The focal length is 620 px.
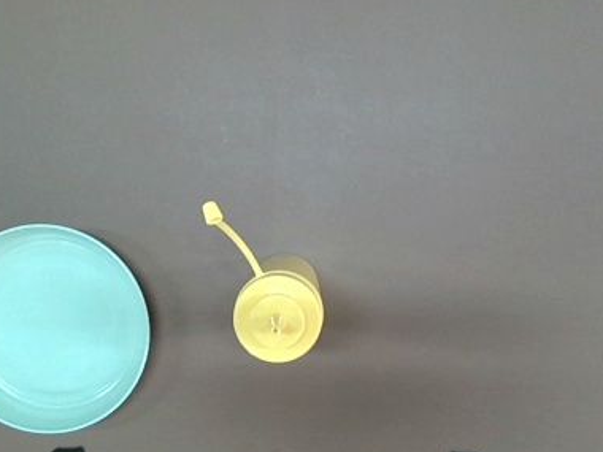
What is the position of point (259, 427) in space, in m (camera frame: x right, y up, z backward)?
(-0.041, -0.196, -0.591)

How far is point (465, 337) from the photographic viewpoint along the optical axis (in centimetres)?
57.8

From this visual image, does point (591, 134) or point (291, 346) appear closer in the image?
point (291, 346)

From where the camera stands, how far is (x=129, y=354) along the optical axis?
0.58 m

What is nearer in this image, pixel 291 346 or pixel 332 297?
pixel 291 346

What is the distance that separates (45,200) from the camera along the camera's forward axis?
59.0cm

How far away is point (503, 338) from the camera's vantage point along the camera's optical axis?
57.7cm

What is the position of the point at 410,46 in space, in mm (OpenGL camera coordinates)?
(100, 165, -569)

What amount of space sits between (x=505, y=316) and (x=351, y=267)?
0.15m

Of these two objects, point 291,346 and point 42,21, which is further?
point 42,21

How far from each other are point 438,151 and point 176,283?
0.28 metres

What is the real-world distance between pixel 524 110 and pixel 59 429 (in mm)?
527

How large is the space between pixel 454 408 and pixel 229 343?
22.5 cm

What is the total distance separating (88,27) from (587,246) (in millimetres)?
512

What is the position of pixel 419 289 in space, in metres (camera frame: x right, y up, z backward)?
(0.112, -0.060, -0.578)

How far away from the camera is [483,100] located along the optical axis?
56.9cm

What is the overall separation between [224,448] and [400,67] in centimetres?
40.1

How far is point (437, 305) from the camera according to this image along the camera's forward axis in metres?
0.58

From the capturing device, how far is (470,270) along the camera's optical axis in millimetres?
575

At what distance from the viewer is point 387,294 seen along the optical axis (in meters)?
0.58

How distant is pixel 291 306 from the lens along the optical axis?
41.4 centimetres
